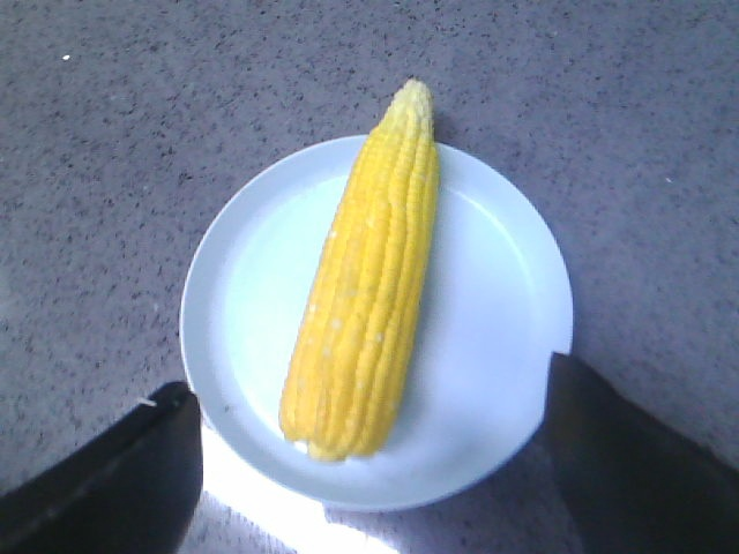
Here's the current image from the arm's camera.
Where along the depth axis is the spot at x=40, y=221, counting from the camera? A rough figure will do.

approximately 322 mm

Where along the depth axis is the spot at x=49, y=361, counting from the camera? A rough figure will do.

approximately 296 mm

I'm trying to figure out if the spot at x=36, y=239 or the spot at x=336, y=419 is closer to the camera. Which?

the spot at x=336, y=419

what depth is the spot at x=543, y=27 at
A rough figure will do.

approximately 333 mm

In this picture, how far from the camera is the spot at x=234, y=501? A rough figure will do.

approximately 268 mm

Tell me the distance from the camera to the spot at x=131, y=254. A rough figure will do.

approximately 311 mm

